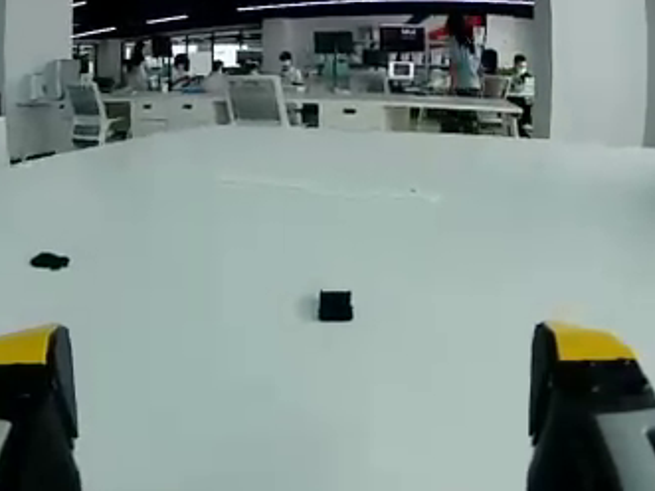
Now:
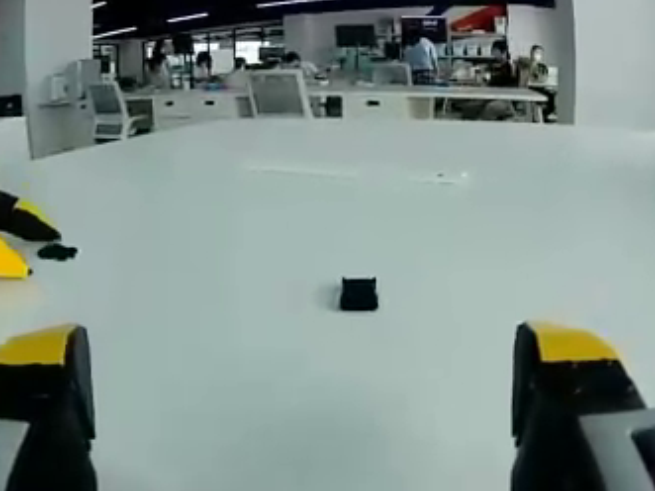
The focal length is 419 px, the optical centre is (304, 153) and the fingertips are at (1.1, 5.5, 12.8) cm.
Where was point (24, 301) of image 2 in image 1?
[15, 308]
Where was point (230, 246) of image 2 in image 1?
[212, 257]
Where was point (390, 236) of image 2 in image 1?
[368, 249]
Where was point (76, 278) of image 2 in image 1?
[67, 287]
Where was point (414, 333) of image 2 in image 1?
[393, 345]
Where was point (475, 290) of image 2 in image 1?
[448, 303]
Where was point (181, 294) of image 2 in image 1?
[167, 303]
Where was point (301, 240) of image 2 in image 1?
[281, 252]
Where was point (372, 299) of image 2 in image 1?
[347, 311]
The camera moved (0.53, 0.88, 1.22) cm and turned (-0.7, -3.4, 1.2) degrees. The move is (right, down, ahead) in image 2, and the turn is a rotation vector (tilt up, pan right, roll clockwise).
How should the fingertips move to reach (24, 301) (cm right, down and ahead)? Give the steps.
In image 1: (15, 308)
Lens distortion: too large to triangulate
Depth ≈ 21.2 cm
Right of the camera ≈ -17.9 cm
Down from the camera ≈ 9.5 cm
Offset = (right, down, depth) − fingertips = (-17.9, 9.5, 21.2) − (1.1, 5.5, 12.8) = (-19.0, 4.0, 8.4) cm
Between the fingers? no
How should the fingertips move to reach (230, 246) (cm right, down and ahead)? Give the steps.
In image 1: (212, 257)
Lens distortion: too large to triangulate
Depth ≈ 32.6 cm
Right of the camera ≈ -5.9 cm
Down from the camera ≈ 7.4 cm
Offset = (right, down, depth) − fingertips = (-5.9, 7.4, 32.6) − (1.1, 5.5, 12.8) = (-7.0, 1.9, 19.8) cm
Between the fingers? no
